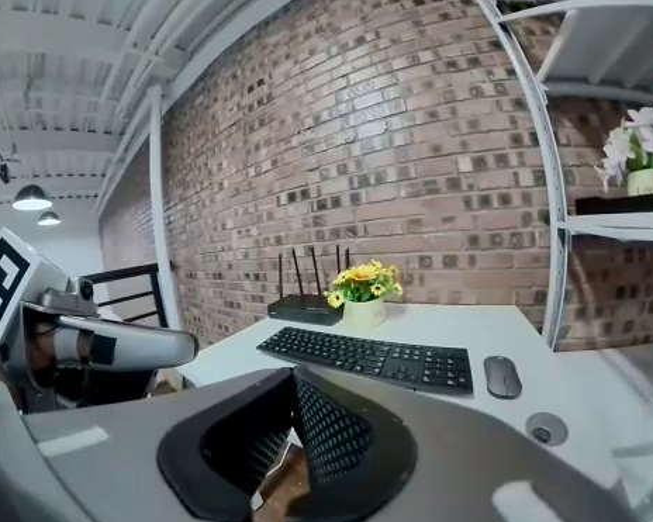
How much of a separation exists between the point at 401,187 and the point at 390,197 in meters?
0.051

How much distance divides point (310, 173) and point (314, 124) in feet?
0.708

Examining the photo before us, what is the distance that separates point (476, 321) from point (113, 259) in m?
4.878

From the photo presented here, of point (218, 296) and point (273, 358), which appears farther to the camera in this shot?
point (218, 296)

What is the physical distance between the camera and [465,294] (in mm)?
661

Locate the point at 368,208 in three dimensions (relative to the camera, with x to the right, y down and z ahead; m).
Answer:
(0.154, -0.190, 0.774)

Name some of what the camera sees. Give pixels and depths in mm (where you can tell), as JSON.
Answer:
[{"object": "mouse", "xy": [501, 376]}, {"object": "keyboard", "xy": [368, 359], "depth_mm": 388}]

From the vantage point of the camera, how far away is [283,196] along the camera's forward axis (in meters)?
0.931

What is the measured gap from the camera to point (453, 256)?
2.180ft

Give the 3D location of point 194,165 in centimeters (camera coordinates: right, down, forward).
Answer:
(-89.4, -68.0, 122.9)

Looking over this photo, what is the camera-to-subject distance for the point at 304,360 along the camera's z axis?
40.6cm

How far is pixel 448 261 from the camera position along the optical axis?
675mm

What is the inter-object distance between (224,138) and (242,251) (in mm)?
693

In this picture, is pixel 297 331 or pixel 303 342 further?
pixel 297 331

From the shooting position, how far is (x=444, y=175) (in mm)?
641

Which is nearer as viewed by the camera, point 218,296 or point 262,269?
point 262,269

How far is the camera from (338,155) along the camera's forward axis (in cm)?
79.1

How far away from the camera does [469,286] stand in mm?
651
